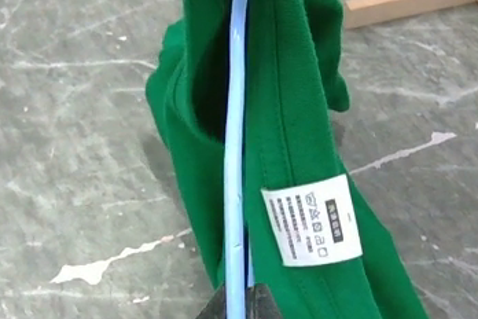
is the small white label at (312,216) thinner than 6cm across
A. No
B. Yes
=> B.
